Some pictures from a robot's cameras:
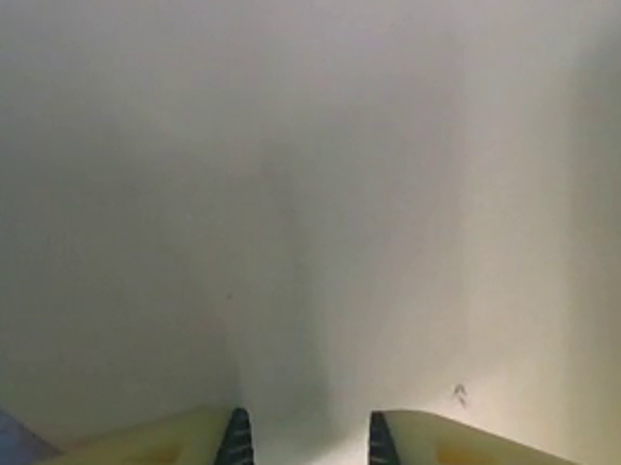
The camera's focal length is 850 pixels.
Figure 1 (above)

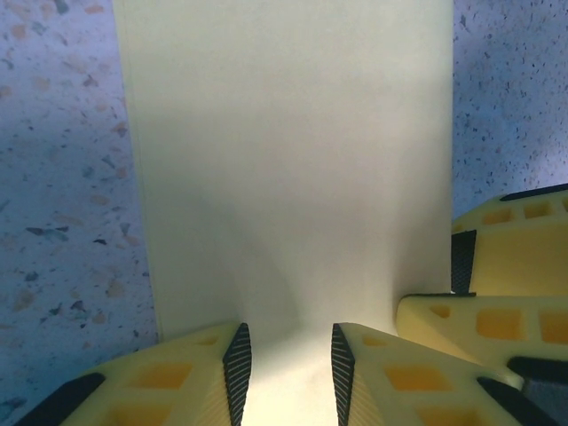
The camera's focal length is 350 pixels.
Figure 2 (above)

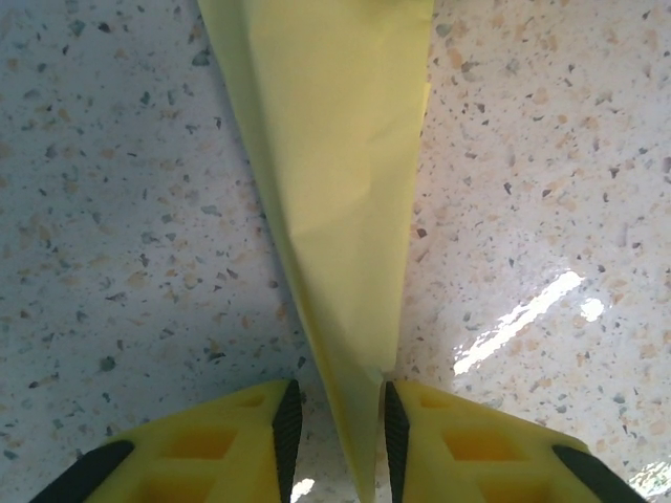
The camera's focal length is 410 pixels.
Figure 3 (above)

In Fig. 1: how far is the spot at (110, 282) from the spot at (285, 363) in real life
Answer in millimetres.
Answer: 23
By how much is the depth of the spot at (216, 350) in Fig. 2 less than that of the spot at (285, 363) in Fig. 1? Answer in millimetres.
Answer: 22
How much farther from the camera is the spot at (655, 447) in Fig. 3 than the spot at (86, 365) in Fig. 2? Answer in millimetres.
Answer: 24
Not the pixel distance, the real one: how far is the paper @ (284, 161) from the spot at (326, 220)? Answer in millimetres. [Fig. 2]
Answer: 23
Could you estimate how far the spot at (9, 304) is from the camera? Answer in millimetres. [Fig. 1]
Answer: 78
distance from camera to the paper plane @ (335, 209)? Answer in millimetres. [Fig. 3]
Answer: 86
